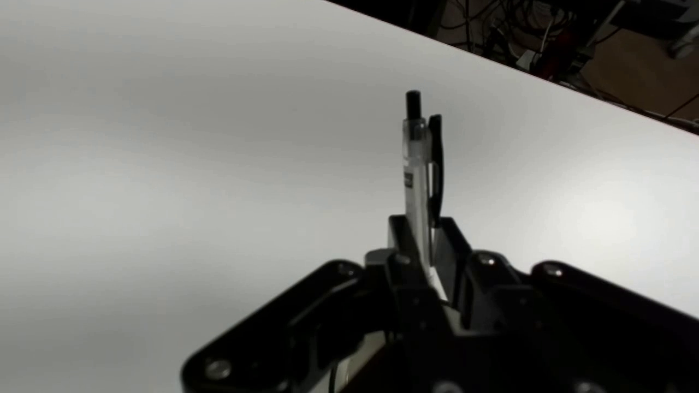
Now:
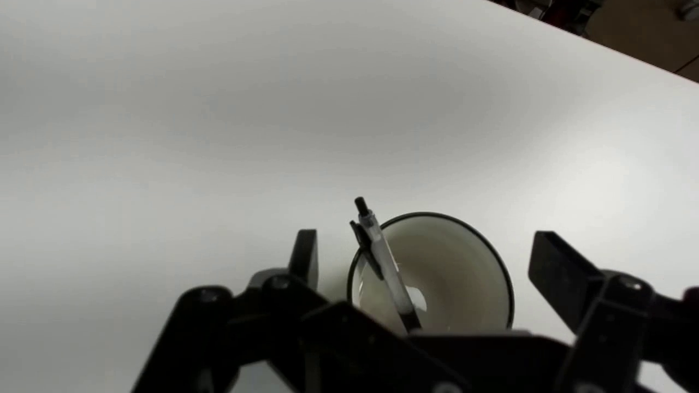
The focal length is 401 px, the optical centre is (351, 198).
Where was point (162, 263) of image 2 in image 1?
[136, 343]
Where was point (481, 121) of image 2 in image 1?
[475, 181]
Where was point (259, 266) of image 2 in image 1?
hidden
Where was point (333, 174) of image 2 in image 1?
[321, 241]
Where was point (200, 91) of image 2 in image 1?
[184, 155]
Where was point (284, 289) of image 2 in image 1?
on the gripper
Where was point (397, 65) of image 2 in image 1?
[387, 124]
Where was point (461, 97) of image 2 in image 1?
[453, 156]
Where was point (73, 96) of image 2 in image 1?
[53, 163]
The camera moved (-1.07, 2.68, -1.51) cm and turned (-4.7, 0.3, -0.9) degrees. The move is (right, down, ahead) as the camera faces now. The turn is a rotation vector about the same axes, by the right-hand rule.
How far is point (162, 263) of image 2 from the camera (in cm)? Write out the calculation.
In image 1: (136, 343)
Lens distortion: small
Without the rotation = (136, 343) rotated by (4.7, -0.3, 0.9) degrees = (137, 304)
Parallax in y = 304 - 263 = 41 px
Pixels from centre = 304 - 198 = 106 px
Depth = (focal length * move down - pixels from centre * move ahead) / parallax = (401 * 2.68 - 106 * (-1.51)) / 41 = (1074.68 - (-160.06)) / 41 = 1234.74 / 41 = 30.1 cm
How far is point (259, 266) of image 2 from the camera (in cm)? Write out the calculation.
In image 1: hidden, so can't triangulate
Depth by eye: about 30.5 cm
